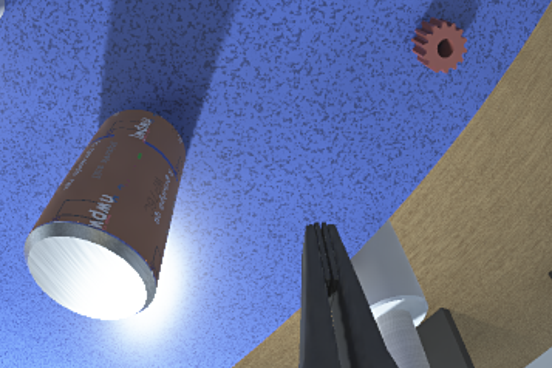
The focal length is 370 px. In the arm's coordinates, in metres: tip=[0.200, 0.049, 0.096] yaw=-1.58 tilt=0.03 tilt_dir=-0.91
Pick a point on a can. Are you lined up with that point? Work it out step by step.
Can: pixel (110, 218)
Where the gripper would land: (274, 69)
Gap right in the image: about -0.076 m
Gap up in the image: about -0.028 m
Image right, in the arm's axes = (cos(yaw), sin(yaw)) = (cos(-1.58), sin(-1.58)) = (-0.009, -1.000)
Image up, in the arm's axes = (-sin(yaw), cos(yaw)) = (1.000, -0.009)
Move = gap right * image right + gap up * image up = -0.076 * (-0.009, -1.000) + (-0.028) * (1.000, -0.009) = (-0.027, 0.076) m
Goal = tip + move = (0.200, 0.049) + (-0.027, 0.076) = (0.173, 0.125) m
Distance to move = sqrt((-0.027)^2 + 0.076^2) = 0.081 m
Lined up (within 0.02 m)? 0.081 >= 0.02, so no
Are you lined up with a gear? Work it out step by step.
Gear: pixel (446, 48)
Where the gripper would land: (274, 69)
Gap right in the image: about 0.114 m
Gap up in the image: about 0.023 m
Image right, in the arm's axes = (cos(yaw), sin(yaw)) = (cos(-1.58), sin(-1.58)) = (-0.009, -1.000)
Image up, in the arm's axes = (-sin(yaw), cos(yaw)) = (1.000, -0.009)
Move = gap right * image right + gap up * image up = 0.114 * (-0.009, -1.000) + 0.023 * (1.000, -0.009) = (0.022, -0.114) m
Goal = tip + move = (0.200, 0.049) + (0.022, -0.114) = (0.222, -0.065) m
Distance to move = sqrt(0.022^2 + (-0.114)^2) = 0.116 m
Lined up (within 0.02 m)? 0.116 >= 0.02, so no
